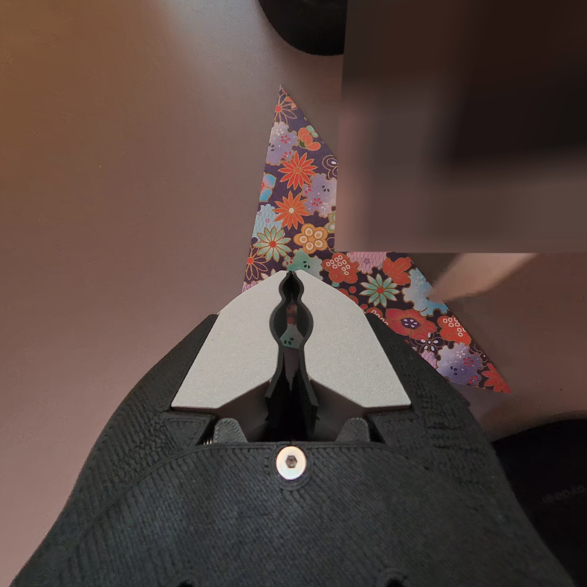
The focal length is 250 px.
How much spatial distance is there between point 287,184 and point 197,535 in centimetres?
15.2

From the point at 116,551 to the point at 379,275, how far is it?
140 millimetres

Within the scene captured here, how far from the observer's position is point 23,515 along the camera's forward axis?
0.501 feet

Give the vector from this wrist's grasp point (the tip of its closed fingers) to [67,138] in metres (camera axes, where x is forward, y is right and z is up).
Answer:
(0.014, -0.144, 0.089)

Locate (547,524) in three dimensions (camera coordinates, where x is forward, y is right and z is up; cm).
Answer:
(11.5, 11.9, -10.8)

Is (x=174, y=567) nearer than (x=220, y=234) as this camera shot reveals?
Yes

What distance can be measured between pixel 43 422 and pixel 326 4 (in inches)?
11.50

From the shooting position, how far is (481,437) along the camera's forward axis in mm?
57

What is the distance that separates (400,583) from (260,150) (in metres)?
0.18

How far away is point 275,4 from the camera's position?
0.14 m

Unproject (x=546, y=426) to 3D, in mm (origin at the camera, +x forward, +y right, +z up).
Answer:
(133, 137, -72)

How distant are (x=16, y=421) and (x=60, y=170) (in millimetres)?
161

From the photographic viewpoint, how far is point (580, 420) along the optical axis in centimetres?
13.2

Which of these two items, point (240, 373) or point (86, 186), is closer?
point (240, 373)

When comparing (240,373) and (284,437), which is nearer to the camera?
(240,373)

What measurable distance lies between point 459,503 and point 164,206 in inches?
7.09

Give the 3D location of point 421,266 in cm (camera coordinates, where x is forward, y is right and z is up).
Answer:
(14.2, 7.4, 1.6)

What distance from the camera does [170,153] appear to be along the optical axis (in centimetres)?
15.4

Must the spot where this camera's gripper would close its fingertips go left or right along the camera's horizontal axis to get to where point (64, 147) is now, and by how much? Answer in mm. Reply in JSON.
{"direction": "left", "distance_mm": 146}

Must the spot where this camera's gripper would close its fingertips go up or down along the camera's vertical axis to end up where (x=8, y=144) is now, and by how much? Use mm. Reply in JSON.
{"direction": "up", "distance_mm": 87}

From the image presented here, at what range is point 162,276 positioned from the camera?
15.2 centimetres

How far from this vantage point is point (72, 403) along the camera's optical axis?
6.04 inches

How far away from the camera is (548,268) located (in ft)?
0.45

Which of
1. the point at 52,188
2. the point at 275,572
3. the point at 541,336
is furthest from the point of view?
the point at 52,188

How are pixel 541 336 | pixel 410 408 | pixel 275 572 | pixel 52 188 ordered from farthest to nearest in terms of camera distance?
pixel 52 188, pixel 541 336, pixel 410 408, pixel 275 572

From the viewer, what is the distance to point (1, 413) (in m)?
0.16

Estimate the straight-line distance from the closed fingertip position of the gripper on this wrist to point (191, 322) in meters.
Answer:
0.07
